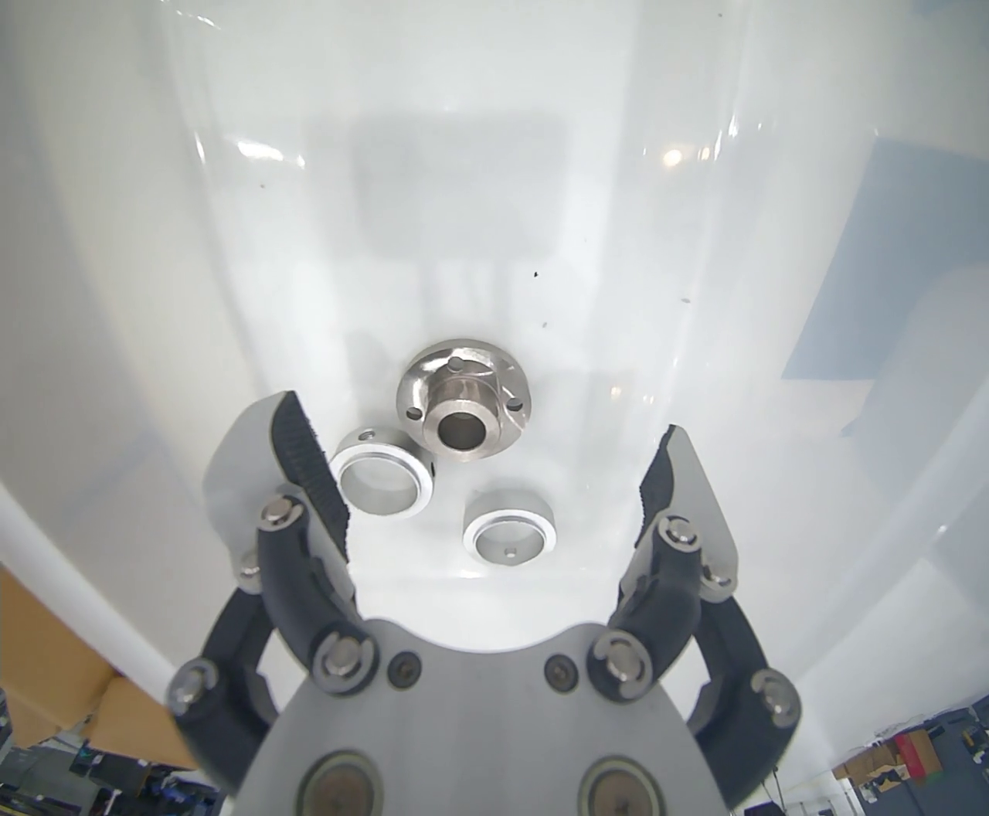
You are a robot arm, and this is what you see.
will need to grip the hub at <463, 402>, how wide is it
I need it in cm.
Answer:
5.5 centimeters
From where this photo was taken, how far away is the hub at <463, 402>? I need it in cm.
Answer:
13.3 centimeters
